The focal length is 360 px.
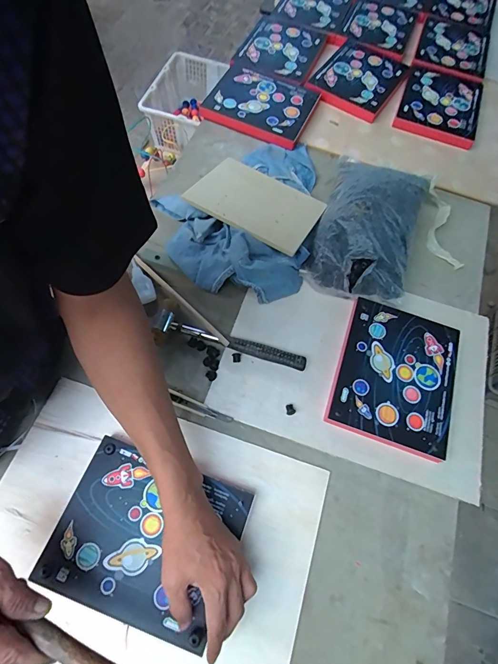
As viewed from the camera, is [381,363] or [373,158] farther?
[373,158]

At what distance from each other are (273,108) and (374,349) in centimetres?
54.7

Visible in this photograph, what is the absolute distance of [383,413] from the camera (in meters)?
0.50

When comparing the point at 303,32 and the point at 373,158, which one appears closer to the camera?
the point at 373,158

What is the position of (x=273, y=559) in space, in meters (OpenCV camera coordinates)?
(0.030, 0.274, 0.431)

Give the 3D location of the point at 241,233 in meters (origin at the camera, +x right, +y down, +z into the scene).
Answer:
(-0.011, -0.154, 0.557)

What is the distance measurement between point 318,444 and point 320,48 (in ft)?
2.97

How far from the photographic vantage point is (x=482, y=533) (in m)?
1.12

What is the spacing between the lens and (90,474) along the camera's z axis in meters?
0.44

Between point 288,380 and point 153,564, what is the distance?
0.933 feet

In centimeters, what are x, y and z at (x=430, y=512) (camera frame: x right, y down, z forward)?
(23.9, 23.8, 47.2)

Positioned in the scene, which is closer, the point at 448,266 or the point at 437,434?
the point at 437,434

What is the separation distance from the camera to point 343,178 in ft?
2.13

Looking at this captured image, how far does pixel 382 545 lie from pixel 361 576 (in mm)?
45

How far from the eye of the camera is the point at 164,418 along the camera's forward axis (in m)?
0.39

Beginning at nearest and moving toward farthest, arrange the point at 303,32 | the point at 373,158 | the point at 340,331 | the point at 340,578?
the point at 340,578
the point at 340,331
the point at 373,158
the point at 303,32

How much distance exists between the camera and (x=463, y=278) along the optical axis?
0.64m

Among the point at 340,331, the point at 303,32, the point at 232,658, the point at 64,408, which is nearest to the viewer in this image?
the point at 232,658

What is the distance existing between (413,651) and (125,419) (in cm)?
42.2

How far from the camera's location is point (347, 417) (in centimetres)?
49.7

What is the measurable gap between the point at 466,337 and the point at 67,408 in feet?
2.00

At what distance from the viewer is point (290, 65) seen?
2.633 ft

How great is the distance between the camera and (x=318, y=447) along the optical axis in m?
0.50
